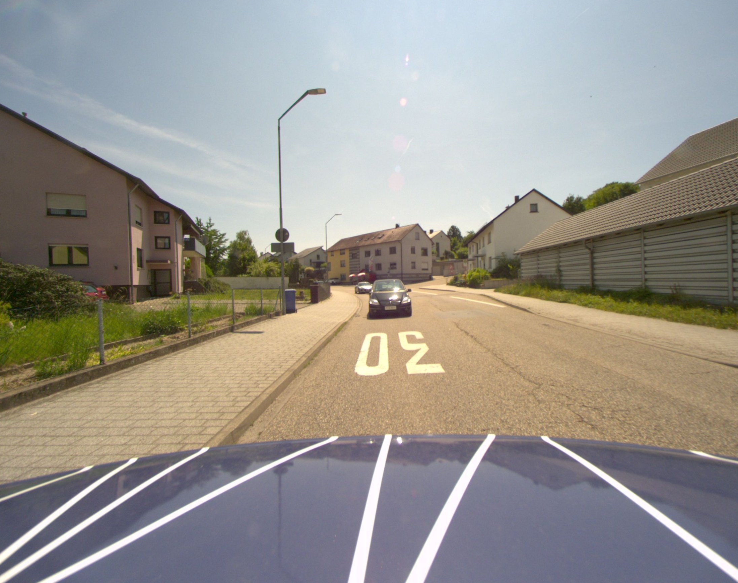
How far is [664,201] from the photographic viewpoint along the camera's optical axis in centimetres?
1053

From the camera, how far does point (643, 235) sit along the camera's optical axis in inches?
398

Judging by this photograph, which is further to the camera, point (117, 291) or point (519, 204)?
point (519, 204)

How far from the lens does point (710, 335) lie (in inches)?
256

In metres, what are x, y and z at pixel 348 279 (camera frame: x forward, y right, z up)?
(65.92, -4.09, 2.68)

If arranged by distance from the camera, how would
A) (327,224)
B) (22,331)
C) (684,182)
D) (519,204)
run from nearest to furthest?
1. (22,331)
2. (684,182)
3. (519,204)
4. (327,224)

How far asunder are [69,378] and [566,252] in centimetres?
1798

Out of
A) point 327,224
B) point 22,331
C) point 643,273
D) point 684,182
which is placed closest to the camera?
point 22,331

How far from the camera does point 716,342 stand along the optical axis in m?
5.89

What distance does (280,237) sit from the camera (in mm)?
12823

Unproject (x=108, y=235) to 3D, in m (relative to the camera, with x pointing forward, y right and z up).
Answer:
(19.14, -15.35, 3.37)

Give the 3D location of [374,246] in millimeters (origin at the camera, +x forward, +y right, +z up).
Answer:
(59061, 1388, 8664)

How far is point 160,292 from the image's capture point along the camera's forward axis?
23.9 meters

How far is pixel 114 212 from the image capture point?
1919cm

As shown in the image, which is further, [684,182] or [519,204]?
[519,204]

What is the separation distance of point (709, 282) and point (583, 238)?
5614 mm

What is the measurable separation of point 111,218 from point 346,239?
54309mm

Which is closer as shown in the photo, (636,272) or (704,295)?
(704,295)

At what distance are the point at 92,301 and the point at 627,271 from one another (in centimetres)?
1776

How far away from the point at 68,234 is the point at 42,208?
171 cm

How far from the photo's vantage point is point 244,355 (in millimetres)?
6771

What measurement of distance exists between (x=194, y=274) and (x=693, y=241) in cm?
3737

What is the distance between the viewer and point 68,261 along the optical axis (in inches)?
861
